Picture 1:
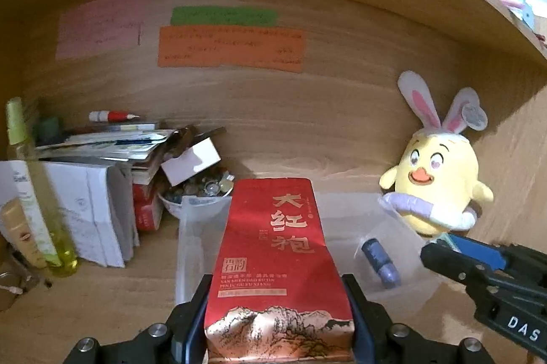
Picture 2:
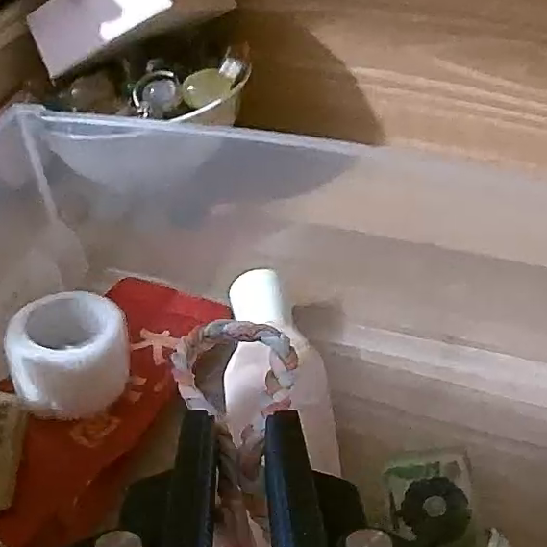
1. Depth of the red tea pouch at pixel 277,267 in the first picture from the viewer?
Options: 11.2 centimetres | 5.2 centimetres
11.2 centimetres
